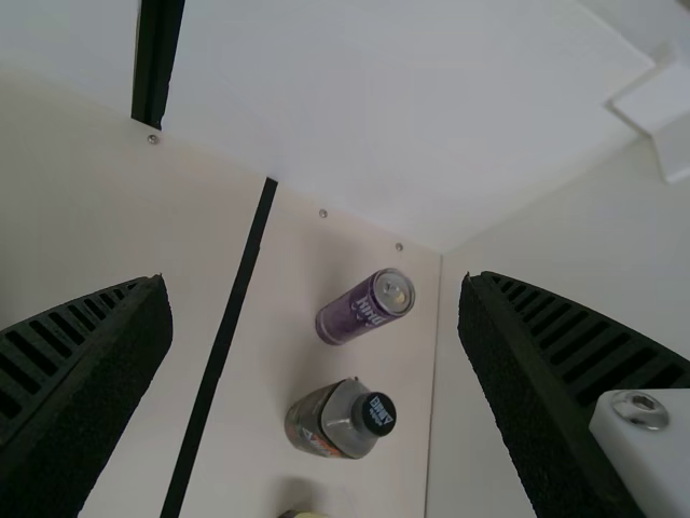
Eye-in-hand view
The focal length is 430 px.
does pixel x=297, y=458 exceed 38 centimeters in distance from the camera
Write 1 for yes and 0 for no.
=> 1
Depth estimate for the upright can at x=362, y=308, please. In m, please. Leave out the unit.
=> 0.472
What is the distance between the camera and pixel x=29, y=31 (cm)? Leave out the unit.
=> 47.1
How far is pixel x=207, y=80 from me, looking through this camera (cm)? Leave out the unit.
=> 49.4
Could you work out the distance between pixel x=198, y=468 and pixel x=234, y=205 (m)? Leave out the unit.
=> 0.327
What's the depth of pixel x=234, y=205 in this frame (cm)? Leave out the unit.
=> 58.4
